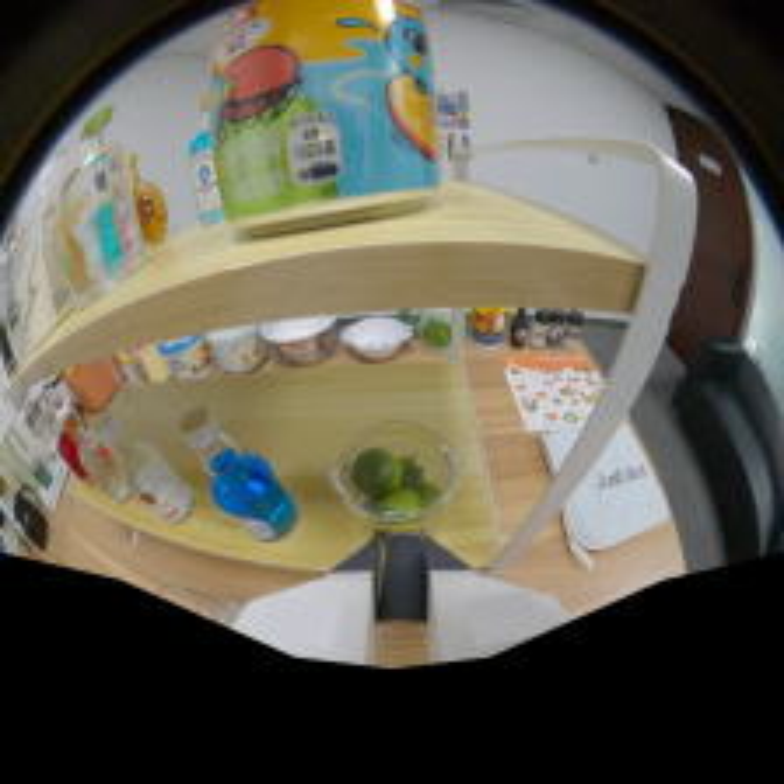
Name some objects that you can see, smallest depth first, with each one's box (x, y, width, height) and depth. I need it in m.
1. blue liquid bottle: [178, 406, 120, 136], 0.140 m
2. white drawstring pouch: [539, 424, 133, 143], 0.296 m
3. white bowl: [262, 315, 74, 49], 0.496 m
4. colorful tin can: [472, 308, 36, 38], 0.530 m
5. small dark bottle: [564, 312, 20, 38], 0.534 m
6. small dark bottle: [528, 308, 22, 42], 0.540 m
7. small dark bottle: [511, 308, 17, 42], 0.545 m
8. small dark bottle: [546, 308, 21, 38], 0.548 m
9. white bowl: [340, 318, 73, 42], 0.579 m

